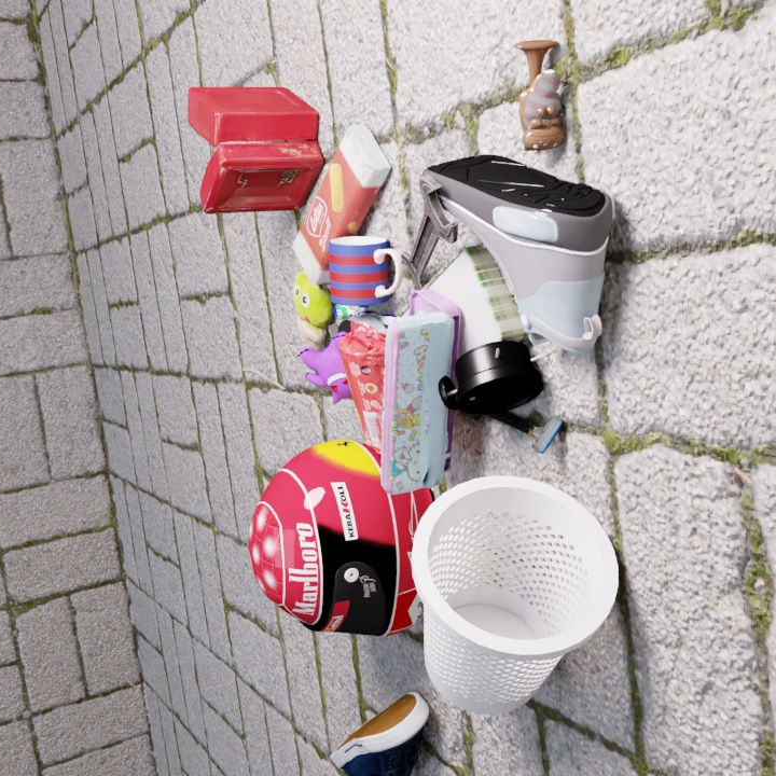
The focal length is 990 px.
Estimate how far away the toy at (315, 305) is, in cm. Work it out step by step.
Edges: (304, 270), (319, 350)
Physical size ≈ 11.8 cm
Size in pixels = √((319 - 304)² + (350 - 270)²) = 81 px
Distance = focal length · physical size / size in pixels = 990 · 11.8 / 81 = 144.2 cm
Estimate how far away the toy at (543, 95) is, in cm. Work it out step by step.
Edges: (536, 40), (544, 150)
Physical size ≈ 10.2 cm
Size in pixels = √((544 - 536)² + (150 - 40)²) = 110 px
Distance = focal length · physical size / size in pixels = 990 · 10.2 / 110 = 91.8 cm
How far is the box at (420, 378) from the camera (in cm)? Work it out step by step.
Edges: (425, 290), (413, 492)
Physical size ≈ 22.1 cm
Size in pixels = √((425 - 413)² + (492 - 290)²) = 202 px
Distance = focal length · physical size / size in pixels = 990 · 22.1 / 202 = 108.3 cm
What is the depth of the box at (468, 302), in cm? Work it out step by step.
Edges: (452, 260), (524, 340)
Physical size ≈ 11.9 cm
Size in pixels = √((524 - 452)² + (340 - 260)²) = 108 px
Distance = focal length · physical size / size in pixels = 990 · 11.9 / 108 = 109.1 cm
